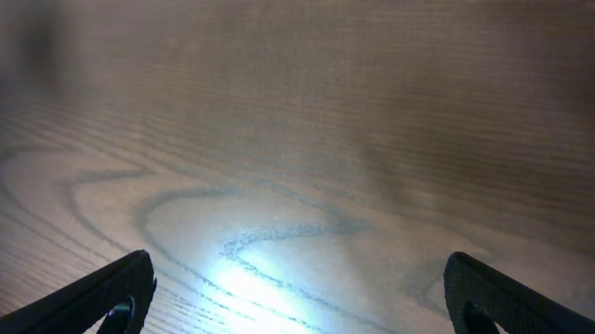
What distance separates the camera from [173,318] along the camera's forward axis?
0.814 ft

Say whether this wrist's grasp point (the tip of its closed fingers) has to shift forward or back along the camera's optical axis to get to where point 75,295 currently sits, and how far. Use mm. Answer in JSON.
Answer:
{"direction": "back", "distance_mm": 30}

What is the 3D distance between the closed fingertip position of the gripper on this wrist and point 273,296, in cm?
15.1

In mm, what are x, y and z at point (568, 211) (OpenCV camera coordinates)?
(173, 29, 189)

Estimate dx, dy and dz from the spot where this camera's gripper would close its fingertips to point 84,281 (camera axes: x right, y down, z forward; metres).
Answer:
(-0.050, -0.007, -0.024)

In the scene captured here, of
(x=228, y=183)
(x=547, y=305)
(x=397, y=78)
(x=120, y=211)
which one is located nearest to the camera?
(x=547, y=305)

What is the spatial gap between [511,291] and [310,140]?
0.18 metres

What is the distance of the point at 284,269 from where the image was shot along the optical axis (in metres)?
0.23

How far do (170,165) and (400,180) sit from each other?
196mm

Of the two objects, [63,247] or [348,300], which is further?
[63,247]

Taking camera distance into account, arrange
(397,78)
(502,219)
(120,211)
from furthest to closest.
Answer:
(120,211), (397,78), (502,219)

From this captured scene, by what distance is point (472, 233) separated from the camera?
201 mm

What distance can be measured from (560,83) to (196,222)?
28.6 cm

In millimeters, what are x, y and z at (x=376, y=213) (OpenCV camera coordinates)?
(59, 35, 219)

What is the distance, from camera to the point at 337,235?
22.4cm

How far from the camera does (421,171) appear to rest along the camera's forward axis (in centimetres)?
21.5

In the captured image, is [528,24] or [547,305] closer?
[547,305]

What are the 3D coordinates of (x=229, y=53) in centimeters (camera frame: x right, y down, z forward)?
(-5.9, -10.1, 27.1)

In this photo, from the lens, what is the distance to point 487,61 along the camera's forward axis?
0.700ft

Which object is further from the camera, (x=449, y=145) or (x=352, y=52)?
(x=352, y=52)

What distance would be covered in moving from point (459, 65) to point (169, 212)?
26.1cm

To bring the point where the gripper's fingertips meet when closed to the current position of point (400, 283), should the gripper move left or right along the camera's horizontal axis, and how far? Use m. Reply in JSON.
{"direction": "right", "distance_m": 0.073}

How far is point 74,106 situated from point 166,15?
0.445ft

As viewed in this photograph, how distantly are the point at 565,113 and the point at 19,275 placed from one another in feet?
1.59

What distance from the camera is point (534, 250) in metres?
0.19

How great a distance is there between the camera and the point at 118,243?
27.3cm

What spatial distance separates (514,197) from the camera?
0.20 meters
